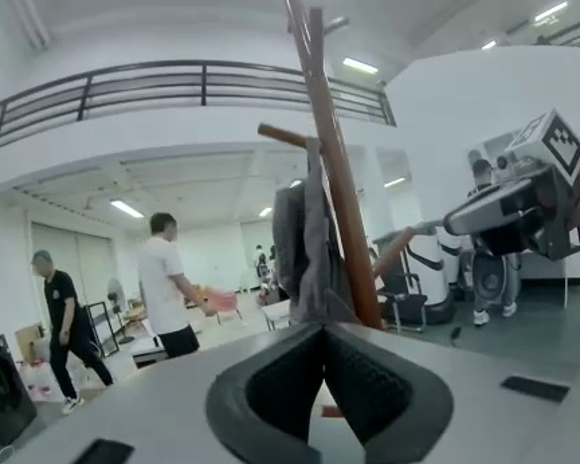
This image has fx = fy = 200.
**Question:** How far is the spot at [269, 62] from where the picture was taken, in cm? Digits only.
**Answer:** 245.8

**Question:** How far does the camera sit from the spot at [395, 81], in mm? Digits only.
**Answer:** 2662

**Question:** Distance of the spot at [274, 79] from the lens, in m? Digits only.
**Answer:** 2.370

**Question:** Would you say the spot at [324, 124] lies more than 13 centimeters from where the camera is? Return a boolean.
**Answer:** True

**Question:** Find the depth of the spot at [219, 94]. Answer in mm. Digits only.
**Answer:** 2148

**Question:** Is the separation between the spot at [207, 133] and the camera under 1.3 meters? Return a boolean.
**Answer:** False

